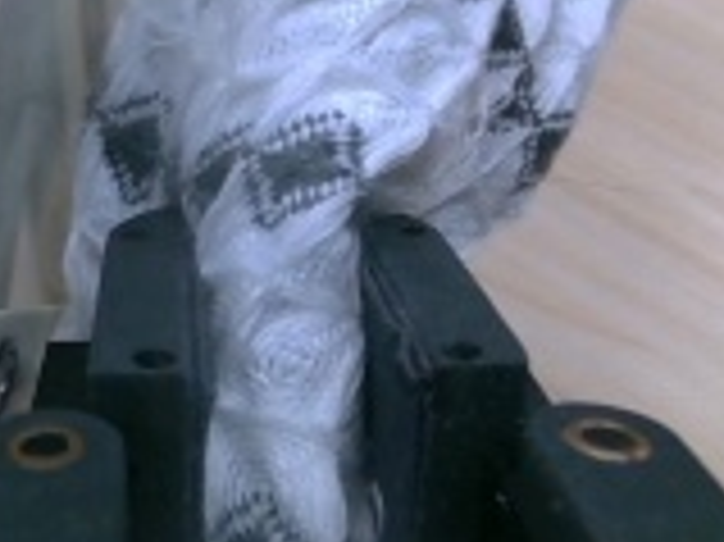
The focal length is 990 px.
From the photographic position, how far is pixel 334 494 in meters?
0.08

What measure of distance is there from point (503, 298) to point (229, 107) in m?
0.14

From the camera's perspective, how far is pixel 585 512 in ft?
0.22

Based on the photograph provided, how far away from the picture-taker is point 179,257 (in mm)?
91

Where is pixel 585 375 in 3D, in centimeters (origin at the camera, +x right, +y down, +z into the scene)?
(4.5, 2.2, 22.2)

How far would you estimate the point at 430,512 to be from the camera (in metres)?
0.08

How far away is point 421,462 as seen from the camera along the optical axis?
7.9 centimetres

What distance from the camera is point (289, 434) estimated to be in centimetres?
8.5

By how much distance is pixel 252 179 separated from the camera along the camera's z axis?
0.09m

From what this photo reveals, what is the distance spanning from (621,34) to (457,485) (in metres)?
0.22

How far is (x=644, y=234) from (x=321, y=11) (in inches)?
6.39

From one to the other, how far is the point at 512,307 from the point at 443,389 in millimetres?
152

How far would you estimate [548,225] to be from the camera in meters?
0.24

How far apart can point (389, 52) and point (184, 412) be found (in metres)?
0.04

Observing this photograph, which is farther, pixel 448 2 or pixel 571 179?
pixel 571 179

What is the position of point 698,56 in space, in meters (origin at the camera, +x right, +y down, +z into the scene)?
(0.087, -0.057, 0.279)

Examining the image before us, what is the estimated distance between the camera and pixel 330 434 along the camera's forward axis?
8.6 cm

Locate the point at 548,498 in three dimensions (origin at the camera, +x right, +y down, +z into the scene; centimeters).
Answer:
(1.2, 1.5, 7.2)
